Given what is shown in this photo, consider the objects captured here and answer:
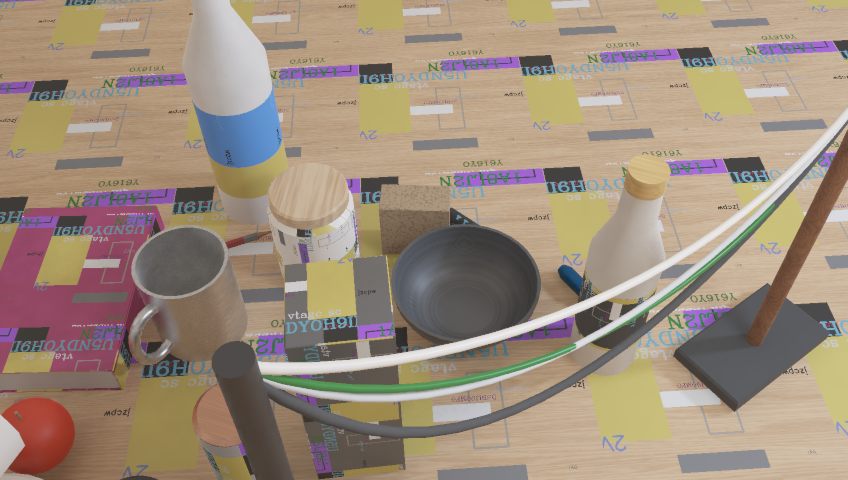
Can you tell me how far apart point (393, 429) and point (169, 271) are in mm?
433

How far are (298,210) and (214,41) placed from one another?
6.39 inches

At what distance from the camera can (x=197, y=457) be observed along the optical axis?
70.7cm

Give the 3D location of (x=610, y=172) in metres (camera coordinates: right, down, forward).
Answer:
(0.206, -0.074, 0.920)

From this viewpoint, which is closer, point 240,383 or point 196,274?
point 240,383

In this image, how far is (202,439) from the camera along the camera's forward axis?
22.62 inches

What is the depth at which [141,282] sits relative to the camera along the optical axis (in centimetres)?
73.4

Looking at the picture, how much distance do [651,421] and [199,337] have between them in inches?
15.86

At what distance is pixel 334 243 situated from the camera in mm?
764

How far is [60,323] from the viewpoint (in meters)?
0.759

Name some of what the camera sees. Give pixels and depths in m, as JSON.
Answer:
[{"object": "bowl", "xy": [465, 283], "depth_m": 0.817}, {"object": "box", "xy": [345, 328], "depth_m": 0.551}]

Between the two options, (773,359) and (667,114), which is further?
(667,114)

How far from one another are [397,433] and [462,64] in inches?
28.04

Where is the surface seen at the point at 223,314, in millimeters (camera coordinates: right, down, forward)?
(-178, 66, 739)

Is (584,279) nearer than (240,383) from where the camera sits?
No

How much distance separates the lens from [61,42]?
109.2 cm

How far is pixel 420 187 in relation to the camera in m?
0.814

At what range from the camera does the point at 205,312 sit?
0.720 meters
